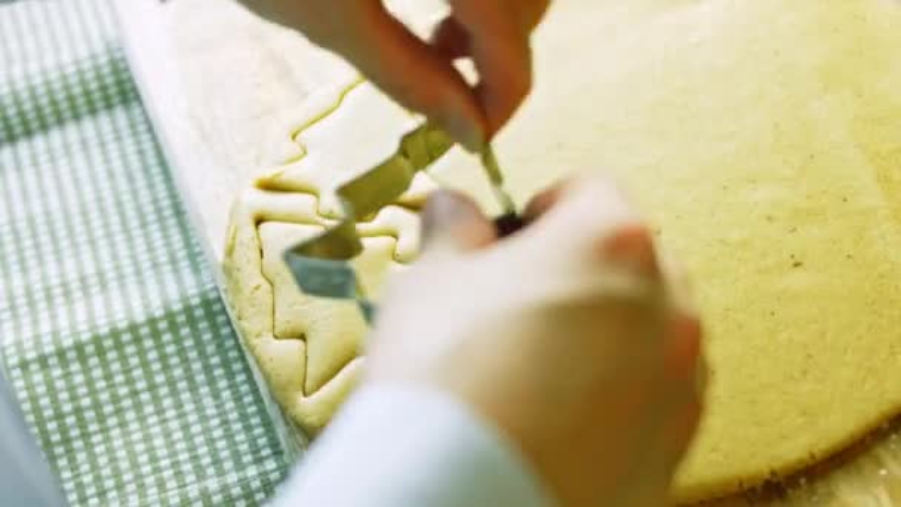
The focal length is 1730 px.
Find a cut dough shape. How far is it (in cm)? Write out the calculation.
Position in the image: (294, 316)
Opposite edges: (303, 194), (308, 432)
Apparent size = sqrt((308 - 303)^2 + (432 - 194)^2) = 238 px
Physical size: about 6.8 cm
Depth = focal length * physical size / apparent size = 1730 * 6.8 / 238 = 49.4 cm
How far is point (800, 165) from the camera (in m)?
0.497
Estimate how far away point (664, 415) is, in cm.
30.4
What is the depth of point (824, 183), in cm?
49.4
